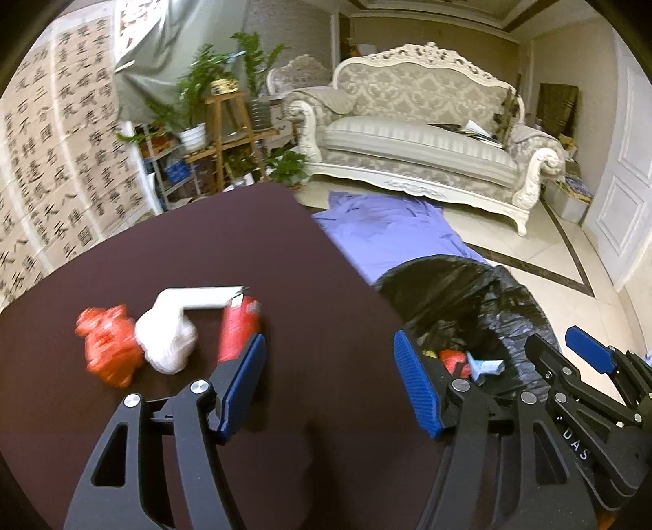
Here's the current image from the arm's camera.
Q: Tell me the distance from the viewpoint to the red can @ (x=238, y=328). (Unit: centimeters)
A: about 14 cm
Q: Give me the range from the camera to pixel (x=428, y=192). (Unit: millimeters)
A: about 1404 mm
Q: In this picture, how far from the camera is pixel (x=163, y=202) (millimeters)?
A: about 1179 mm
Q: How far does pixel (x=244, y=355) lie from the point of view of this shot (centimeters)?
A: about 9 cm
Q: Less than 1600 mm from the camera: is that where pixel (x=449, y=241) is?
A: yes
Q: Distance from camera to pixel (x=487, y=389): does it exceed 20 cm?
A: yes
